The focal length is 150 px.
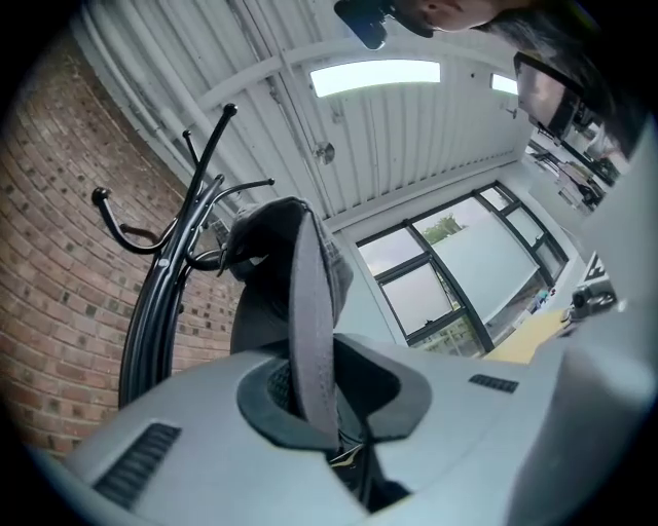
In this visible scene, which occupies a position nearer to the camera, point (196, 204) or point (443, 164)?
point (196, 204)

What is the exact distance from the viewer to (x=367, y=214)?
2.08 m

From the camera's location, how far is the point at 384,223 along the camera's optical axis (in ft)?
7.25

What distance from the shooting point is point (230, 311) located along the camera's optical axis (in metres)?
0.97

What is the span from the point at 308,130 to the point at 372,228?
4.971ft

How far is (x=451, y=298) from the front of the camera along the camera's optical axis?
166.1 cm

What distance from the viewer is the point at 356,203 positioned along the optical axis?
2.14m

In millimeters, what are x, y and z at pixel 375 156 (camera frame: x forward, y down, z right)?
(1616, -1272, 565)

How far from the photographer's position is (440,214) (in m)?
2.22

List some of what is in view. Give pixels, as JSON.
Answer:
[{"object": "brim", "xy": [307, 307]}]

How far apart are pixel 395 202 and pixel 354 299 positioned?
1491 mm

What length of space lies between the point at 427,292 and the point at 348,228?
54.38 inches

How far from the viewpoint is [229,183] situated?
106.8 cm

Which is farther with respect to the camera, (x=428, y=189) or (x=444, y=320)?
(x=428, y=189)

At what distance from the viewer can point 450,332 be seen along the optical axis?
1.50 m

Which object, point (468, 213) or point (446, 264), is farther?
point (468, 213)

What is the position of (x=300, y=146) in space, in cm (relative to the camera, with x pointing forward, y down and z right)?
(130.7, -114.1, -27.6)

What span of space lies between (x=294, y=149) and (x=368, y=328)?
6.403 ft
